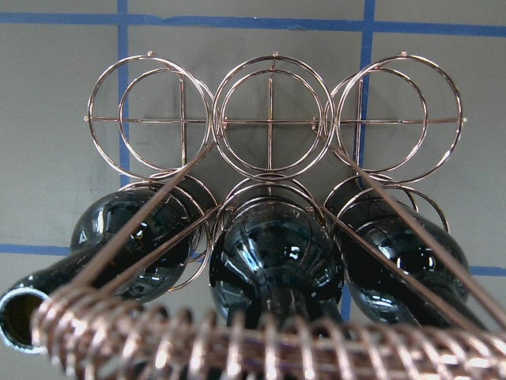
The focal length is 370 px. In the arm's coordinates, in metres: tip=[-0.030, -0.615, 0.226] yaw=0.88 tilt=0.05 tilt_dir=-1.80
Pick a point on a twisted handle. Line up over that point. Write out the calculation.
Twisted handle: pixel (238, 340)
Going straight down, the gripper lands at: (276, 221)
Error right in the picture ≈ -0.015 m
Error up in the picture ≈ 0.019 m (as if seen from straight overhead; perspective puts the point's pixel below the landing spot)
Picture right, in the arm's axes = (cos(yaw), sin(yaw)) = (cos(0.88), sin(0.88)) = (0.637, 0.771)
Picture up, in the arm's axes = (-sin(yaw), cos(yaw)) = (-0.771, 0.637)
Move = error right * picture right + error up * picture up = -0.015 * (0.637, 0.771) + 0.019 * (-0.771, 0.637) = (-0.024, 0.001) m
Goal = tip + move = (-0.030, -0.615) + (-0.024, 0.001) = (-0.054, -0.614) m
Length of the move = sqrt((-0.024)^2 + 0.001^2) = 0.024 m
Lined up already (within 0.02 m)? 0.024 >= 0.02, so no
